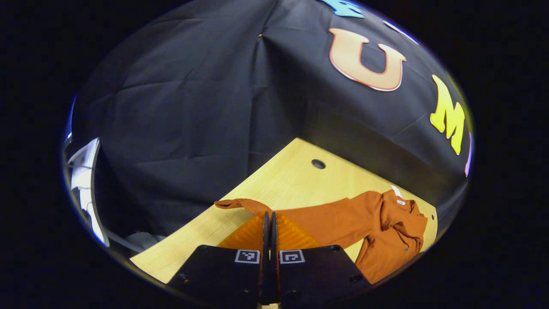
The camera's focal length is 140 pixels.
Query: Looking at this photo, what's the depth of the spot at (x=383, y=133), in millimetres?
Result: 410mm
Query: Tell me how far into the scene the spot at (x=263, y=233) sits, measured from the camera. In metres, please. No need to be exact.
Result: 0.10m
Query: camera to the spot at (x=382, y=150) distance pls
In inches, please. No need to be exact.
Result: 17in
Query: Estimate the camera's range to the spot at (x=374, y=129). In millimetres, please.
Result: 425mm
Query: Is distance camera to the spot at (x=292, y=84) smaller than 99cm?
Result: Yes
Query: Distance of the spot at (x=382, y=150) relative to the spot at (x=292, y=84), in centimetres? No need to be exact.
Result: 50cm
